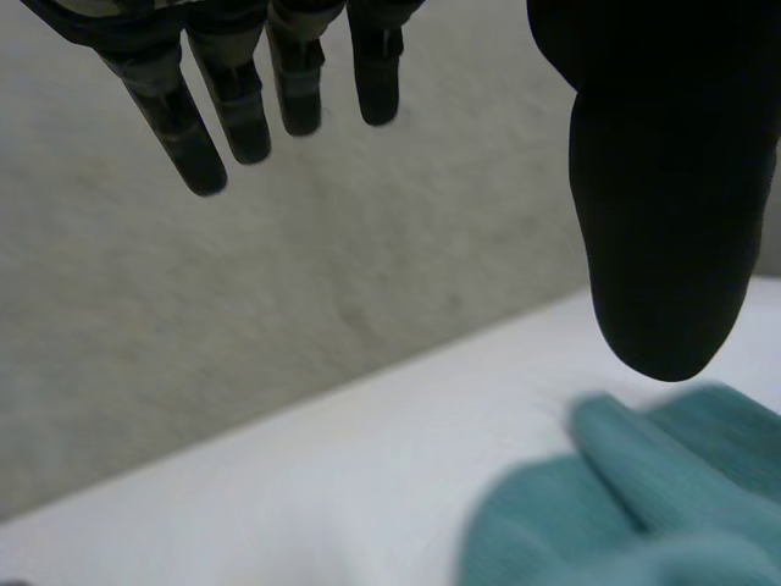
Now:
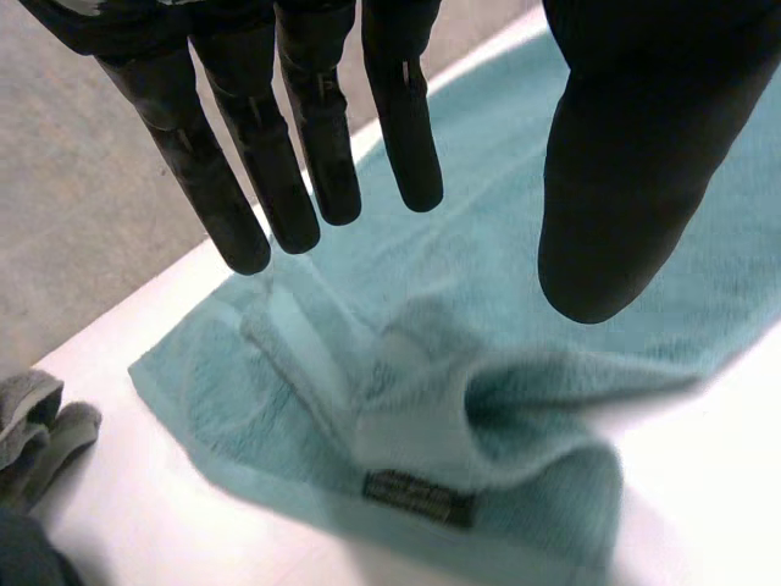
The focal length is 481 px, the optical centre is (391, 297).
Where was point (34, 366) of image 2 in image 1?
out of view
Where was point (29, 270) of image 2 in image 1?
[33, 420]
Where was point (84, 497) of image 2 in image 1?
out of view
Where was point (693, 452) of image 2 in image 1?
out of view
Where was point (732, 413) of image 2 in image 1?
out of view
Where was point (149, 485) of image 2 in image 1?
out of view
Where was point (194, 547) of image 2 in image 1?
out of view
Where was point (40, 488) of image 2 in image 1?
out of view
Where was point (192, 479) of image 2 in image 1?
out of view
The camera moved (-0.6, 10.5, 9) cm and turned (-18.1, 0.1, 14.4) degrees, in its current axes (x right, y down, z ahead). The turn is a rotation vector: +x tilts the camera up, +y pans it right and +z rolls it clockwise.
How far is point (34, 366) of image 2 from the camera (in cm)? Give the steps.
Same point in image 1: out of view, so can't triangulate
Estimated depth ≈ 60.0 cm
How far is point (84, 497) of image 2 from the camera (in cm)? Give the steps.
Same point in image 1: out of view, so can't triangulate
Estimated depth ≈ 30.4 cm
